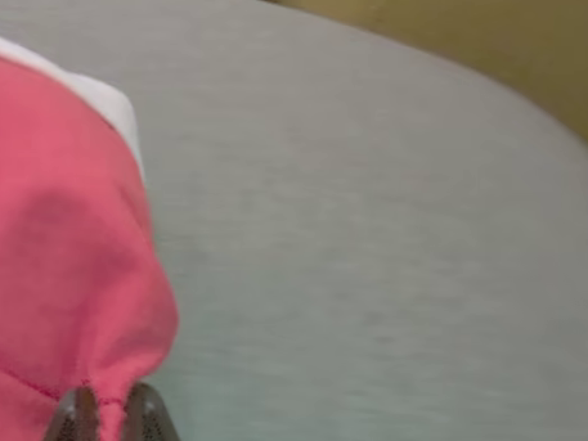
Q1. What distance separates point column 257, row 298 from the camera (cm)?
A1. 17.3

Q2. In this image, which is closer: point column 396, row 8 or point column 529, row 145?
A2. point column 529, row 145

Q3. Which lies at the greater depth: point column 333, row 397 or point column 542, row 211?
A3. point column 542, row 211

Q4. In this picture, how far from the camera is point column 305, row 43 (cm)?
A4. 28.4

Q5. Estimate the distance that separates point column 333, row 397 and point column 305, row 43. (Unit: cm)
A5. 16.6

